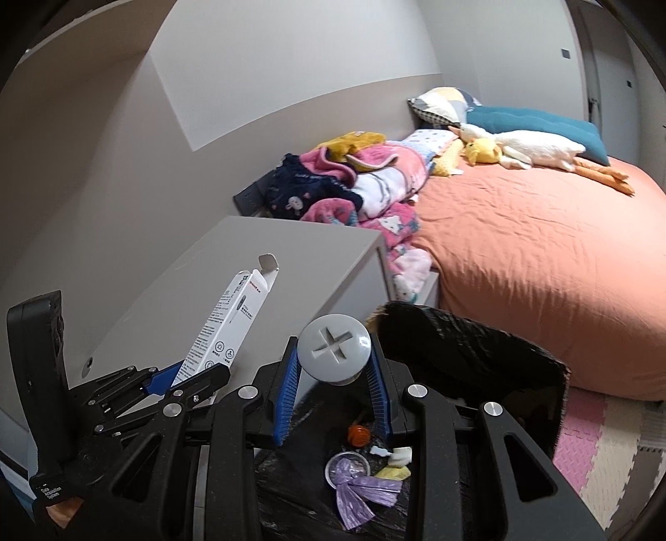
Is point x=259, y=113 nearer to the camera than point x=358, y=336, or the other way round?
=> Point x=358, y=336
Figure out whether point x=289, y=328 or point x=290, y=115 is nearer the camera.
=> Point x=289, y=328
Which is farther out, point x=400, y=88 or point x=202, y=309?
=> Point x=400, y=88
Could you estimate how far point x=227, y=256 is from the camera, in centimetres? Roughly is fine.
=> 48 cm
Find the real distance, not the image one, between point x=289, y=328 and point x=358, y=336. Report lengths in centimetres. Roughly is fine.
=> 20 cm
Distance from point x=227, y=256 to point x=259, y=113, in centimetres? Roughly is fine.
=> 49 cm
